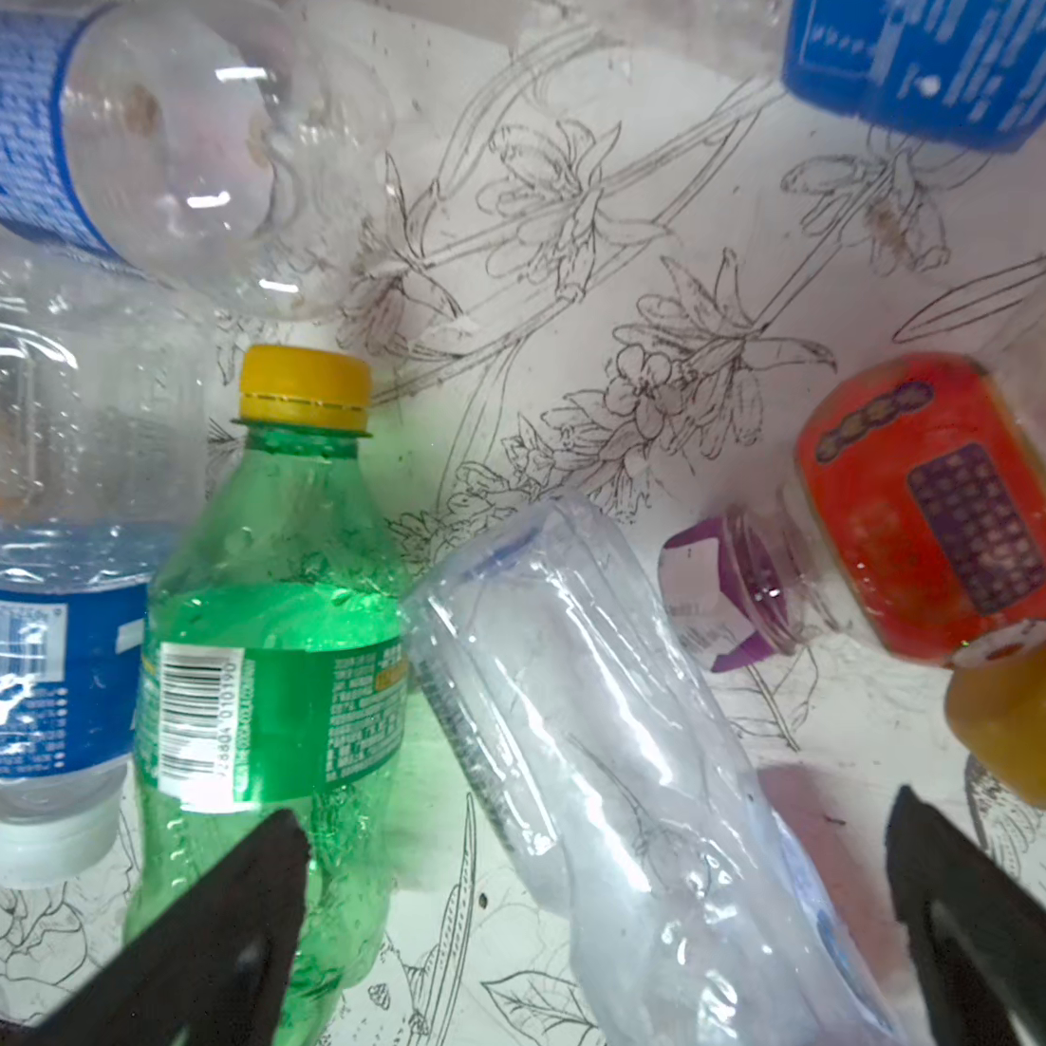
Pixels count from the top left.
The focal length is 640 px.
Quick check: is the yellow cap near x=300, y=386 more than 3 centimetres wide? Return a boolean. False
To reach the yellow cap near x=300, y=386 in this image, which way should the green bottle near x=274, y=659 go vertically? Up
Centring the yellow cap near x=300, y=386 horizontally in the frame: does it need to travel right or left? Right
